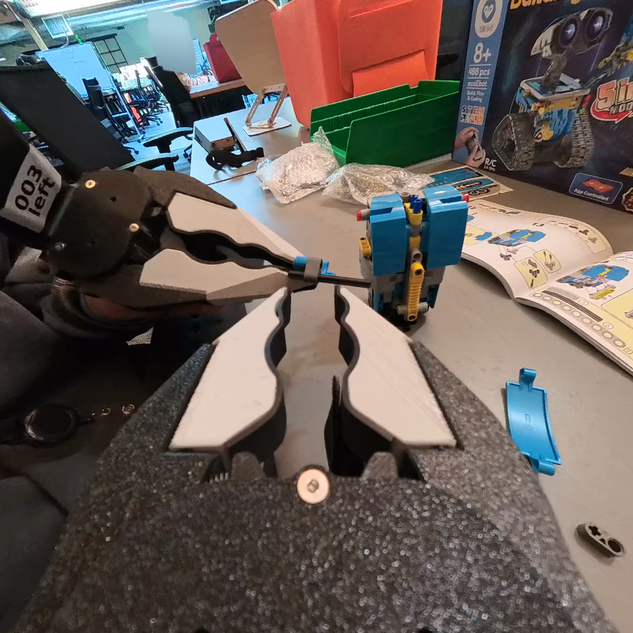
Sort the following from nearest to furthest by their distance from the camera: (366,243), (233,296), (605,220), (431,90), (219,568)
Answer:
1. (219,568)
2. (233,296)
3. (366,243)
4. (605,220)
5. (431,90)

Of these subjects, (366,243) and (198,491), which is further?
(366,243)

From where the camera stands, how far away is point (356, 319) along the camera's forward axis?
10.6 cm

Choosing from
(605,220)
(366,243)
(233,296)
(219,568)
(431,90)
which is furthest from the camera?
(431,90)

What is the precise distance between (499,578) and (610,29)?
48.8 centimetres

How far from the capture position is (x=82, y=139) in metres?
0.992

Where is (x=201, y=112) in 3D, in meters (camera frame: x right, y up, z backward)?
(-1.127, 2.002, -2.612)

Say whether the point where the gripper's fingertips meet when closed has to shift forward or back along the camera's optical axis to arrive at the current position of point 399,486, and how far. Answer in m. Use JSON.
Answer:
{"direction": "back", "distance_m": 0.101}

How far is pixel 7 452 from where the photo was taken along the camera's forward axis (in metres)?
0.195

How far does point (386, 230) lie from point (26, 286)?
0.300 metres

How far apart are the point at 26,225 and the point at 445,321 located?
0.306m

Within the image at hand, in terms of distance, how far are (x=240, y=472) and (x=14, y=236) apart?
190mm

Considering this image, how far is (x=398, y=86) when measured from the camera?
61.0cm

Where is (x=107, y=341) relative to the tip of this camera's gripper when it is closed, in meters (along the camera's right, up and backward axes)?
(-0.214, -0.041, -0.120)

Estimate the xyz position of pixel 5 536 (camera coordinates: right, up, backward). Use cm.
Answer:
(-18.4, -13.1, -15.7)

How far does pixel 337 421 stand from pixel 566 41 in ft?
1.607

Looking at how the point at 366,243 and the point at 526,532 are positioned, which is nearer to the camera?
the point at 526,532

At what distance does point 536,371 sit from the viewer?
20.6 cm

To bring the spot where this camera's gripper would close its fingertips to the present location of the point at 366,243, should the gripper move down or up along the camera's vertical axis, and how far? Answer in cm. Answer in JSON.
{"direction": "up", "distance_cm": 4.6}

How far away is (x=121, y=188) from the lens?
16.3 centimetres

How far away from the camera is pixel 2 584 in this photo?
0.144 metres

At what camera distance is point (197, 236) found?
16.2 cm

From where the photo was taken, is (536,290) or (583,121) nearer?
(536,290)

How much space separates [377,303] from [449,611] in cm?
21.3

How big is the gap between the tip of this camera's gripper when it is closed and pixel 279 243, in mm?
38

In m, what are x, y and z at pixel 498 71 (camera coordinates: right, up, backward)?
(0.261, 0.351, -0.379)

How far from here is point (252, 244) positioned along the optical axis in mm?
158
